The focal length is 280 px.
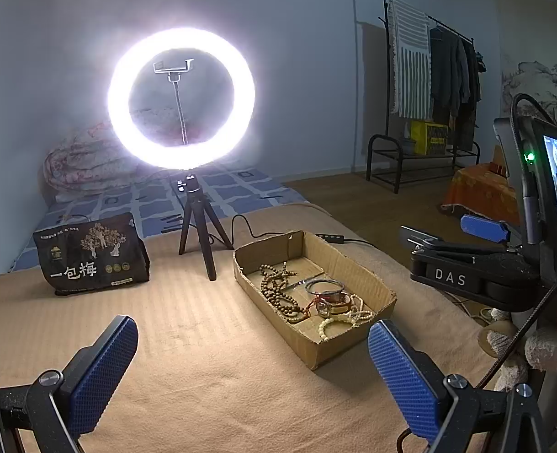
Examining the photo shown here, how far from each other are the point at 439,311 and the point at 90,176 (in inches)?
51.84

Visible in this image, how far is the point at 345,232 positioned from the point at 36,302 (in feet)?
2.522

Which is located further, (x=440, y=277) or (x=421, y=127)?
(x=421, y=127)

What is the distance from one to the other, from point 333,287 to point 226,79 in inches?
16.57

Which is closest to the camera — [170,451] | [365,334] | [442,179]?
[170,451]

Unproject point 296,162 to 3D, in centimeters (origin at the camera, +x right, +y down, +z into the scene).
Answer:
(13.9, -48.4, 210.3)

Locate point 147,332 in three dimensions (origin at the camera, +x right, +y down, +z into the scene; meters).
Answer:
(-0.212, 0.173, 0.400)

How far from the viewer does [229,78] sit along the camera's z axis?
44.4cm

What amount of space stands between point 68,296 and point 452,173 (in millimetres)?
3099

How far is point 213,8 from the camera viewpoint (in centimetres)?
135.5

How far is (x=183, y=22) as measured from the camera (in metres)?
1.317

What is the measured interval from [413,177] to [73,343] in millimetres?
2503

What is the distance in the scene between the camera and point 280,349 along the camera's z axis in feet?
1.265

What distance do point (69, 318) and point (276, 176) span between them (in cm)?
179.1

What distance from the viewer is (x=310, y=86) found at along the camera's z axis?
74.21 inches

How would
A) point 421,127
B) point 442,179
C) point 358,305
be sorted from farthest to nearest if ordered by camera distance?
point 442,179 > point 421,127 > point 358,305

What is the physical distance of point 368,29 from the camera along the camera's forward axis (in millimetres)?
1869

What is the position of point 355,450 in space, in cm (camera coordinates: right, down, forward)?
(9.7, 25.4, 24.1)

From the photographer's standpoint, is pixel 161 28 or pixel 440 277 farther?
pixel 161 28

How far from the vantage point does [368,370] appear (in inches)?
13.62

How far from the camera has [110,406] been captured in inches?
10.57

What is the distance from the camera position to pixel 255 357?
37.2 cm
